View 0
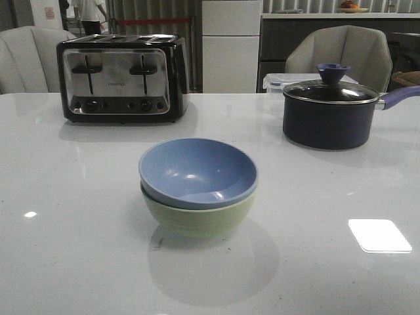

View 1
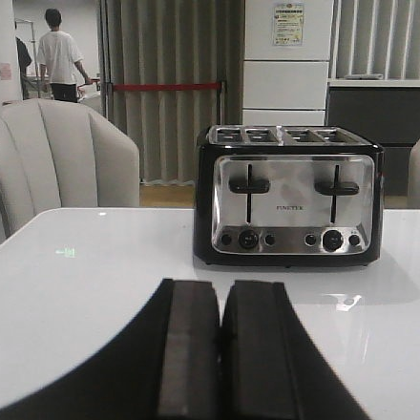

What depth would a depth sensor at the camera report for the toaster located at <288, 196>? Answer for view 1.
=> 629 mm.
